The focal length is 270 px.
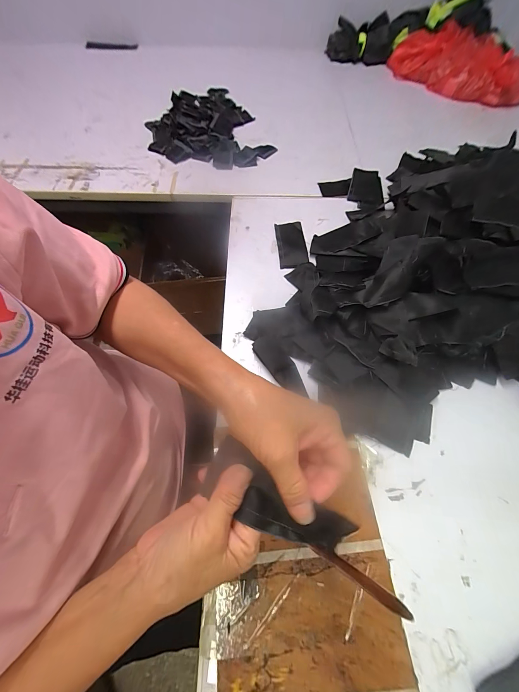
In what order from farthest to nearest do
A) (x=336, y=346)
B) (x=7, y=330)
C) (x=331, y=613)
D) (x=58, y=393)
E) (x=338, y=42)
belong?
(x=338, y=42) > (x=336, y=346) > (x=331, y=613) > (x=58, y=393) > (x=7, y=330)

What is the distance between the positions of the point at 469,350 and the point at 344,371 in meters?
0.18

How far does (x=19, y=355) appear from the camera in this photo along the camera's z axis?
0.547 ft

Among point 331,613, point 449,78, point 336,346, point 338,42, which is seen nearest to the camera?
point 331,613

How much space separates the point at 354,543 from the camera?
28.8 cm

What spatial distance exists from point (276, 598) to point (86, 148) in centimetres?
107.5

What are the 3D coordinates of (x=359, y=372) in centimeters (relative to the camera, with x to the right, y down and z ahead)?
(14.0, 3.7, 37.7)

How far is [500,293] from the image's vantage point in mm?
389

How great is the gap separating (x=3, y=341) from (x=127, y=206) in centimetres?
61.9

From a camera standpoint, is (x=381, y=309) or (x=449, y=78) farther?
(x=449, y=78)

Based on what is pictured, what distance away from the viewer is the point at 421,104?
81.7 cm

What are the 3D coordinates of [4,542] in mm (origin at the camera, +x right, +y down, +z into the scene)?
(-153, 118, 161)

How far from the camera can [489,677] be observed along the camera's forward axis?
0.25 m

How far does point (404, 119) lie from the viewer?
805mm

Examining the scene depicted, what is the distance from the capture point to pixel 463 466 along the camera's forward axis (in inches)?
13.19

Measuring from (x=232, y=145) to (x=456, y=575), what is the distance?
3.019 ft

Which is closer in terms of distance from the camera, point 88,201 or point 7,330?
point 7,330

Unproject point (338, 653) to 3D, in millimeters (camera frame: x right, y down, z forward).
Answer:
(73, 285, 249)

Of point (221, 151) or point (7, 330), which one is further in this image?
point (221, 151)

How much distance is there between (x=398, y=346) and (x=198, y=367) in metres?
0.28

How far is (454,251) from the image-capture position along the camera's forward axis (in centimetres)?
41.2

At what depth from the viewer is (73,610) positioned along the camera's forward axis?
7.42 inches

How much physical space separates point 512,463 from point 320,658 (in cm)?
31.0
